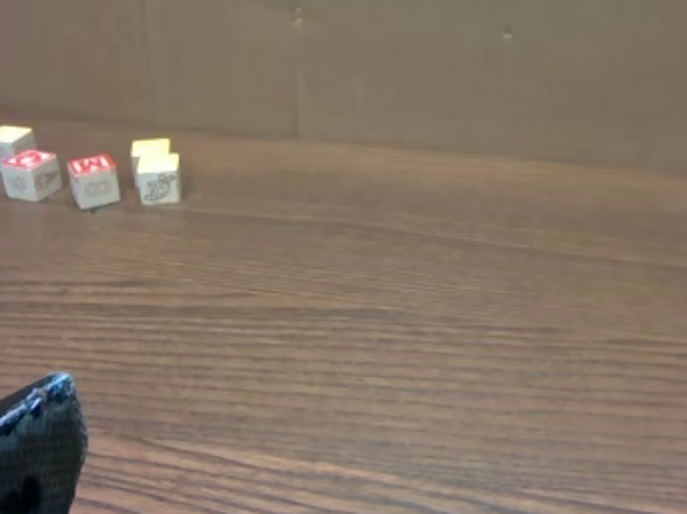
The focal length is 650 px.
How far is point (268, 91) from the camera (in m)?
0.629
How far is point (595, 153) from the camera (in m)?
0.611
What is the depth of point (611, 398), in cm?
34.9
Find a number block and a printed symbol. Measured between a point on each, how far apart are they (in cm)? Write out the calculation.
Number block: at (31, 167), depth ~ 50.2 cm
Printed symbol: at (155, 191), depth ~ 51.2 cm
Gap across the image ~ 9.6 cm
Depth gap = 51.2 - 50.2 = 1.0 cm
Total distance = sqrt(gap across the image**2 + depth gap**2) = sqrt(9.6**2 + 1.0**2) = 9.7 cm
